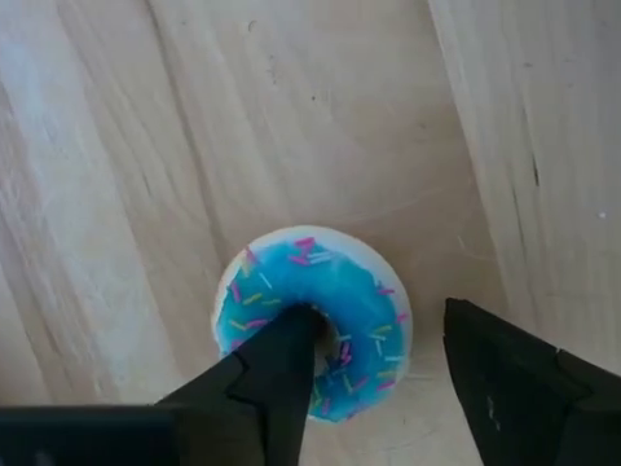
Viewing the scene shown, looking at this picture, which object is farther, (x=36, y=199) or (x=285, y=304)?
(x=36, y=199)

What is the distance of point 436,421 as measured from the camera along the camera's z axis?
0.096 meters

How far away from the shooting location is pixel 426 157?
3.37 inches

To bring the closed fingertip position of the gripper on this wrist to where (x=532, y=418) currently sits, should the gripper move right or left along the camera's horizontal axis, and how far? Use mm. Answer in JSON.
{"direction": "right", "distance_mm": 17}

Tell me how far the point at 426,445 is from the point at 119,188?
96 millimetres

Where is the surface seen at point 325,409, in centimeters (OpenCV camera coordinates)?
(0.3, 3.7, 8.7)

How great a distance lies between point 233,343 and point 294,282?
0.063ft

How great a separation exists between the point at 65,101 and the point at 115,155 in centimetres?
1.8

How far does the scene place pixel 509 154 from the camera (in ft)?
0.268

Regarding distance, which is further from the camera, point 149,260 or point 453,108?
point 149,260

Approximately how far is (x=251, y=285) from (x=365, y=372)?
1.14 inches

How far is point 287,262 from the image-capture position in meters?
0.085

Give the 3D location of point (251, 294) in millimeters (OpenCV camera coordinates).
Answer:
(-12, 13, 87)

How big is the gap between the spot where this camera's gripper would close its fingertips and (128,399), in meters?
0.071

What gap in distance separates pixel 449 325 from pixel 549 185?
0.036 m

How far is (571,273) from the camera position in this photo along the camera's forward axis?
83 mm

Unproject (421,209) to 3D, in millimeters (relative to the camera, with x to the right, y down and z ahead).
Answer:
(24, -5, 88)

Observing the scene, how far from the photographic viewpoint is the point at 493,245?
3.37 inches

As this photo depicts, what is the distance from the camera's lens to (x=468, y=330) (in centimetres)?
8.5

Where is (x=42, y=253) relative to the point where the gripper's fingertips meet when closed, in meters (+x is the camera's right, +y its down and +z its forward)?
(-0.087, -0.015, 0.004)

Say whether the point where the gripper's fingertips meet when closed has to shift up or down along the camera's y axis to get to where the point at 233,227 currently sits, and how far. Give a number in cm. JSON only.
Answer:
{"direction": "up", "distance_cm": 2.1}

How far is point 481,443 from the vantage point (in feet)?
0.270

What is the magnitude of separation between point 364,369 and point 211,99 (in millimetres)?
67

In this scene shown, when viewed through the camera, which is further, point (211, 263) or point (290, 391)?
point (211, 263)

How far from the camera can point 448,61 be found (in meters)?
0.081
